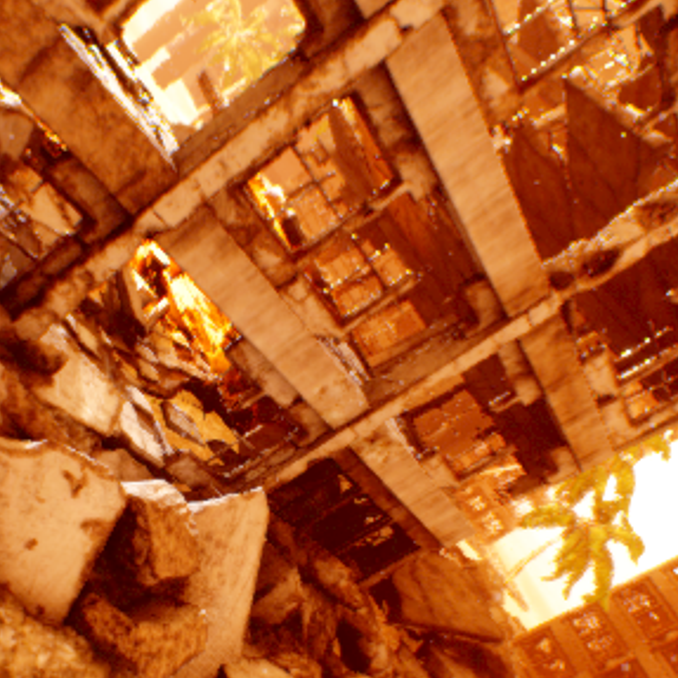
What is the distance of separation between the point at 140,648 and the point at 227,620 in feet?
7.95

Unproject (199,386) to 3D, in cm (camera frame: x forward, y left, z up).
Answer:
(1557, 292, -102)

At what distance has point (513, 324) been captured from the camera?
11847 millimetres

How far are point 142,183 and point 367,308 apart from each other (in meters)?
3.73

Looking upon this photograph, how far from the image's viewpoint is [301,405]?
455 inches

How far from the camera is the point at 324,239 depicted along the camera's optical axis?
991 cm

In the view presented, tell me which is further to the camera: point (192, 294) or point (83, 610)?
point (192, 294)

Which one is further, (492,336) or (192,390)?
(192,390)

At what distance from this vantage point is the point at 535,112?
42.9m

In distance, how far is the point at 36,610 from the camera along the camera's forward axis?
733 centimetres

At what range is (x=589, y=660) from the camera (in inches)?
1655

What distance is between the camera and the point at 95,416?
32.9 ft

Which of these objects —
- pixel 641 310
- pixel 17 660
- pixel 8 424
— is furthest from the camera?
pixel 641 310

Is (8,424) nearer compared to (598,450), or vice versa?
(8,424)

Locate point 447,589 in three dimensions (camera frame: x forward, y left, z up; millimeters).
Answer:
(18837, -2728, -6376)

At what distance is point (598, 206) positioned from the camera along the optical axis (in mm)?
17211

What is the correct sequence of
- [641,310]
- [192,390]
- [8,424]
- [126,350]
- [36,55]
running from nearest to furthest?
[36,55], [8,424], [126,350], [192,390], [641,310]

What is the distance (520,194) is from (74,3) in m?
15.8

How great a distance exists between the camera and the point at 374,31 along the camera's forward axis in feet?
27.4

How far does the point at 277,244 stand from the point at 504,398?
5.50m

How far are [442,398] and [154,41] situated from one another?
56.2 metres

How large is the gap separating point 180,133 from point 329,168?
1630 inches

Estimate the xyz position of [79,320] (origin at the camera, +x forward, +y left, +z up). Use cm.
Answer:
(1206, 422, 28)
